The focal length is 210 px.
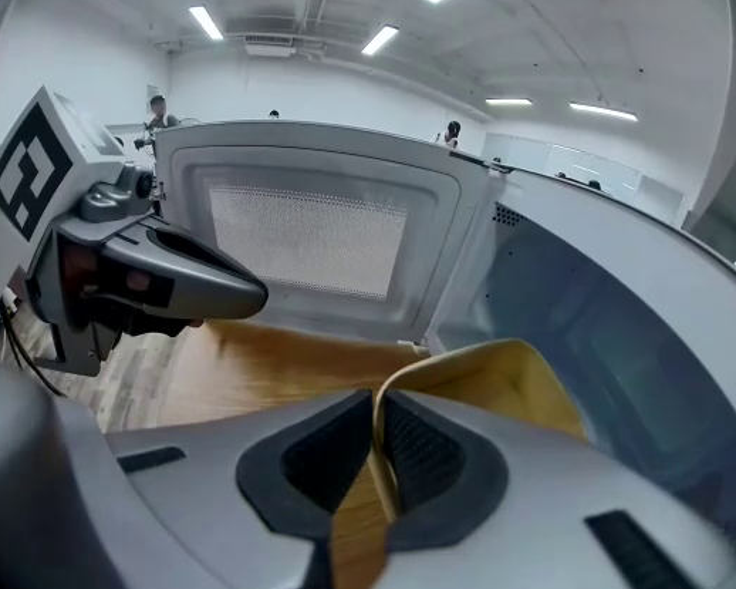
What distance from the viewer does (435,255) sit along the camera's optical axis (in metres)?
0.209

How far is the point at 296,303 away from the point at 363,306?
8.6cm

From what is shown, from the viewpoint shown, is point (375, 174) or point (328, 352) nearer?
point (375, 174)

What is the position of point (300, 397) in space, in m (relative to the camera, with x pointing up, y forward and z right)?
(-0.120, 0.231, -0.079)

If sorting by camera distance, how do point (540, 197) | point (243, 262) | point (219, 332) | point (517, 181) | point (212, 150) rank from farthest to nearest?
point (219, 332), point (243, 262), point (212, 150), point (517, 181), point (540, 197)

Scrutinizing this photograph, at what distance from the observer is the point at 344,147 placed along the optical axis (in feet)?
0.500

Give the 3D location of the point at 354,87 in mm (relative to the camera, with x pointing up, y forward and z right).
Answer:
(4324, 3352, -345)

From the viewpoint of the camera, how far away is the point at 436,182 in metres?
0.164

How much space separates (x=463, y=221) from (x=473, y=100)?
20.117 feet

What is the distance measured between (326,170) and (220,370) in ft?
0.842

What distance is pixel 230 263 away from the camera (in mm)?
140

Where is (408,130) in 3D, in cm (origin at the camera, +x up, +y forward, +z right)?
(388.0, 418.1, 92.2)

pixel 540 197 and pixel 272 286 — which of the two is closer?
pixel 540 197

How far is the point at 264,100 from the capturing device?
3098 mm

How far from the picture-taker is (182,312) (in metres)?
0.098

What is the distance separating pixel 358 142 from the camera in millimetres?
150

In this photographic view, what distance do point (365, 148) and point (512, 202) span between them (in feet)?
0.418

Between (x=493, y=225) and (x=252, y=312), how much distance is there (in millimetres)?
214

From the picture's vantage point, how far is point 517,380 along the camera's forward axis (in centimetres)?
14.7

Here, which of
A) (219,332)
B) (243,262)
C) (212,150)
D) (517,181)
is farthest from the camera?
(219,332)

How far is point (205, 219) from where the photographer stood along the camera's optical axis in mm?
200

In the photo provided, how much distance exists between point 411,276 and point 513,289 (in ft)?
0.474

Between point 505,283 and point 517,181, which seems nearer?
point 517,181
